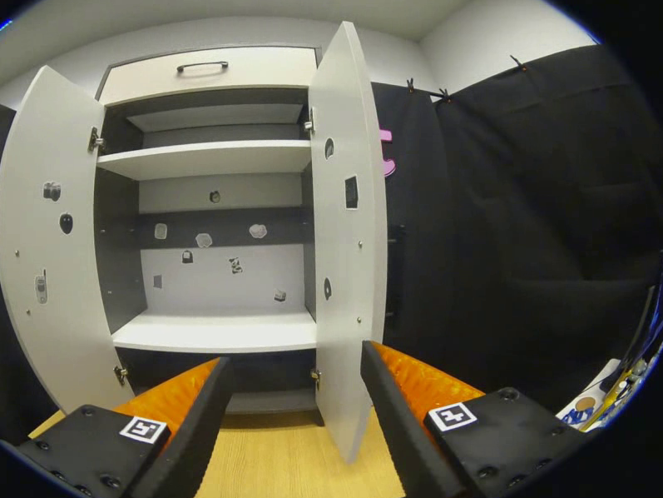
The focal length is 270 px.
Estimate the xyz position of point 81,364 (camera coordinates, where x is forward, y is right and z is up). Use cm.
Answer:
(30.3, -48.1, -27.5)

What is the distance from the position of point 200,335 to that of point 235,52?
0.74m

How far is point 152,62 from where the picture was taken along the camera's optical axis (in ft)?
1.14

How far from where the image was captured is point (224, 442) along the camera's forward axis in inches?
18.62

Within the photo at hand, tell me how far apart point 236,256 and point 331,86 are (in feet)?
1.94

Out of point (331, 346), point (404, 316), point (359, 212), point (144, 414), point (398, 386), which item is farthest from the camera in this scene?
point (404, 316)

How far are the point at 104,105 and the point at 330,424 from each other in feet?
2.99

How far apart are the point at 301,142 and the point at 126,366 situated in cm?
71.2

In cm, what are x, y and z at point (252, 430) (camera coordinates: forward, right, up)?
(54.2, -18.6, -56.6)

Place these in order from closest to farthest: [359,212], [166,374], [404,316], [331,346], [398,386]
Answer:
[398,386] → [359,212] → [331,346] → [166,374] → [404,316]

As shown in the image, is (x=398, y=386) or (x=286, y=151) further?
(x=286, y=151)

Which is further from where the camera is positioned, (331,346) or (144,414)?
(331,346)

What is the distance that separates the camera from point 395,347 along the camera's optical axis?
1108 millimetres

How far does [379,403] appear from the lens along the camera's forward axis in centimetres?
10.7

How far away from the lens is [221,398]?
109 millimetres

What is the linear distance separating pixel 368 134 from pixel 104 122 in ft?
1.85

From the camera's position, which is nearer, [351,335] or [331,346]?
[351,335]

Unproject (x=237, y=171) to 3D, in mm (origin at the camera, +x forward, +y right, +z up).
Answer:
(666, -252, 243)

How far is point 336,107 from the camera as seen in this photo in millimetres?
330

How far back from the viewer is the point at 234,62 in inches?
16.17

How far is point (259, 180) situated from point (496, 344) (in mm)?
1186

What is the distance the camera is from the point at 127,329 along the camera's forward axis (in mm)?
486

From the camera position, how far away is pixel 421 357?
3.765 ft
